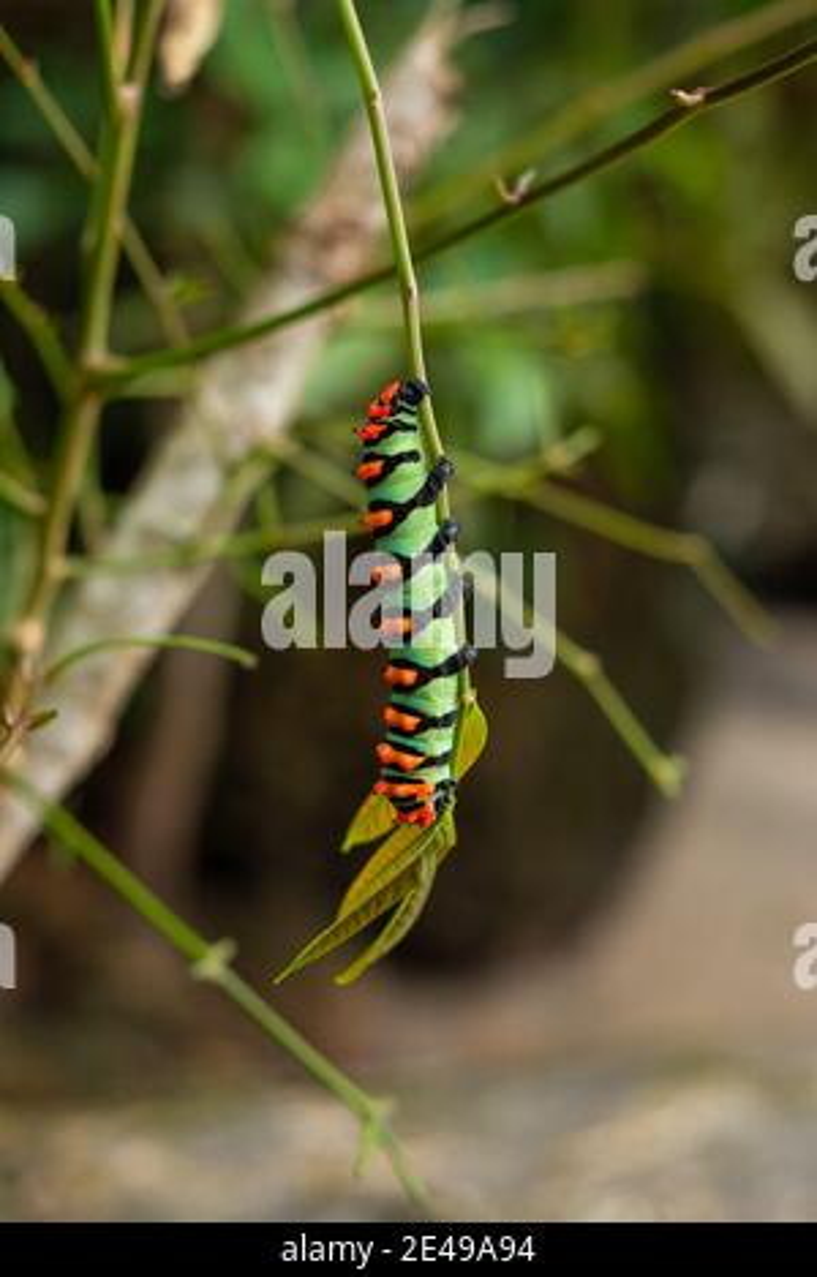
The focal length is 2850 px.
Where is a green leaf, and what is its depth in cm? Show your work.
Pixel: (379, 888)
Edge pixels: (276, 981), (453, 818)
Size in the image = sqrt((453 - 276)^2 + (981 - 818)^2) = 241 px
Physical size: about 2.7 cm
Distance = focal length * physical size / size in the image = 2850 * 2.7 / 241 = 31.9 cm
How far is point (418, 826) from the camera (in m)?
0.316
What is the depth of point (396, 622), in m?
0.304
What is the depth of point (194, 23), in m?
0.430
